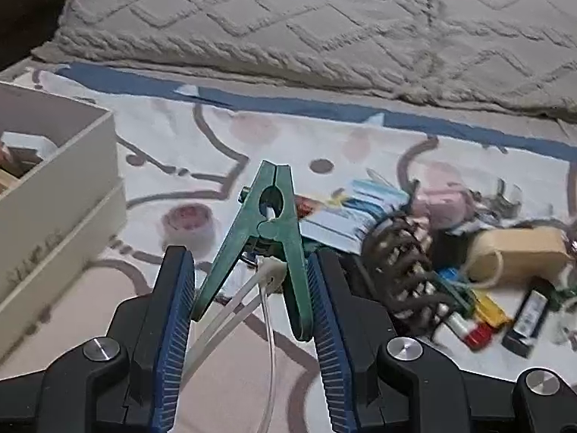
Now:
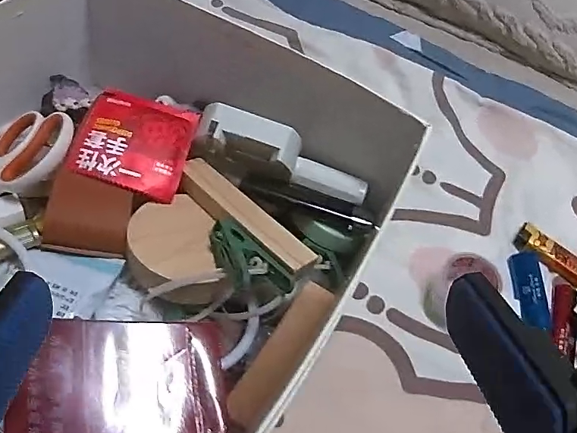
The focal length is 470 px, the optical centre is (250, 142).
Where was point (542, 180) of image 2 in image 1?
[280, 154]
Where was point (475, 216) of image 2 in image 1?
[217, 189]
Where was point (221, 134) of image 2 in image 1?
[6, 149]
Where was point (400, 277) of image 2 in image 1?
[148, 232]
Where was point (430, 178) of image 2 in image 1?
[183, 172]
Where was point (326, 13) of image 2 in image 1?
[123, 84]
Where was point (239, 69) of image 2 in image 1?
[20, 113]
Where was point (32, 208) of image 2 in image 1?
out of view
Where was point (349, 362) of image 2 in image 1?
[100, 283]
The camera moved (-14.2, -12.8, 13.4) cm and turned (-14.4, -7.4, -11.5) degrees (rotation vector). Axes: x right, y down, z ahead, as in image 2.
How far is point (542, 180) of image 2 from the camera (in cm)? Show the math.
Same point in image 1: (280, 154)
Lens distortion: too large to triangulate
Estimated depth ~ 34.2 cm
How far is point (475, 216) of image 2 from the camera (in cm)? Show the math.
Same point in image 1: (217, 189)
Lens distortion: too large to triangulate
Estimated depth ~ 32.7 cm
